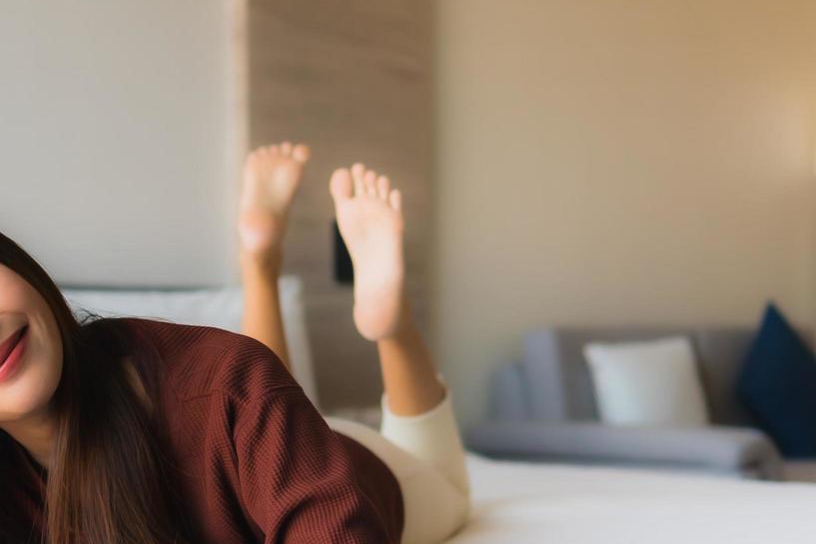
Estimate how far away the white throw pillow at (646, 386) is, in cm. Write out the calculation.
Edges: (591, 380), (701, 380)
Actual size ≈ 31.5 cm
Apparent size = 701 − 591 = 110 px
Focal length ≈ 1300 px
Depth = focal length × actual size ÷ apparent size = 1300 × 31.5 ÷ 110 = 372.3 cm
